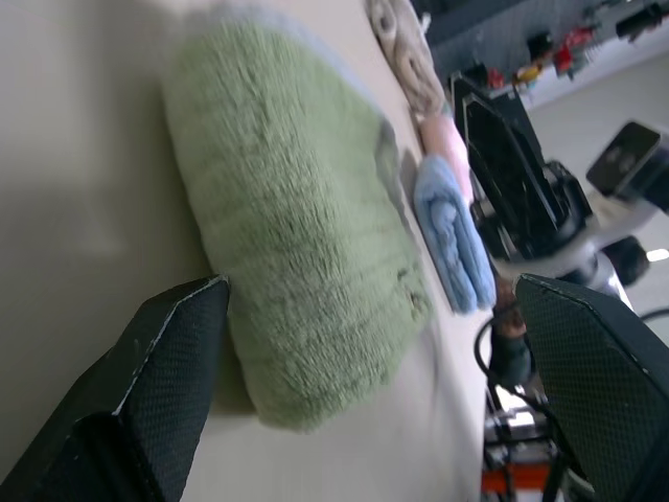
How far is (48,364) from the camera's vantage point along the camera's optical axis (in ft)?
0.23

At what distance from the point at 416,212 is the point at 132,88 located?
32.9 centimetres

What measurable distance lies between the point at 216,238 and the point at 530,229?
0.18 meters

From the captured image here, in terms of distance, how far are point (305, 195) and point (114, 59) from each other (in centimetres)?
6.1

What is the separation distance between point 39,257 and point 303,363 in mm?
57

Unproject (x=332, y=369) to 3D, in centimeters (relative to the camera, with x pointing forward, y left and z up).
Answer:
(9.8, 0.1, -2.8)

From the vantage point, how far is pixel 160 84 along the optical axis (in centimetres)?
11.3

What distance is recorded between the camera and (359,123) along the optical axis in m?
0.16

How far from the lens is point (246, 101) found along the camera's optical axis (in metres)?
0.10

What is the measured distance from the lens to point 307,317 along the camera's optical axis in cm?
9.6

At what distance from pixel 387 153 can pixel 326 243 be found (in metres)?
0.10

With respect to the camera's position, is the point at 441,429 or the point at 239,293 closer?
the point at 239,293

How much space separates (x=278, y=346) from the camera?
94mm

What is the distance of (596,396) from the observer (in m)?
0.07

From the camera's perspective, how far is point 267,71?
99mm

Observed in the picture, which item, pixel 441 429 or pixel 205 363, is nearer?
pixel 205 363

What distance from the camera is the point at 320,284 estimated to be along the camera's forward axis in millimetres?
98

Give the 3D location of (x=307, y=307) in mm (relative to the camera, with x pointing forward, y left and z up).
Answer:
(96, 6, -13)

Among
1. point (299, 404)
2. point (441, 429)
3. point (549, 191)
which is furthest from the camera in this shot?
point (441, 429)

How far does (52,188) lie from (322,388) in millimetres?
71

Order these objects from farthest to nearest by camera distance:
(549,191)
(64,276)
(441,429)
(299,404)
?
1. (441,429)
2. (549,191)
3. (299,404)
4. (64,276)

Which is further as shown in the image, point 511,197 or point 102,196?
point 511,197

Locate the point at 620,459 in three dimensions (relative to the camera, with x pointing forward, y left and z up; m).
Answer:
(0.064, -0.045, -0.033)
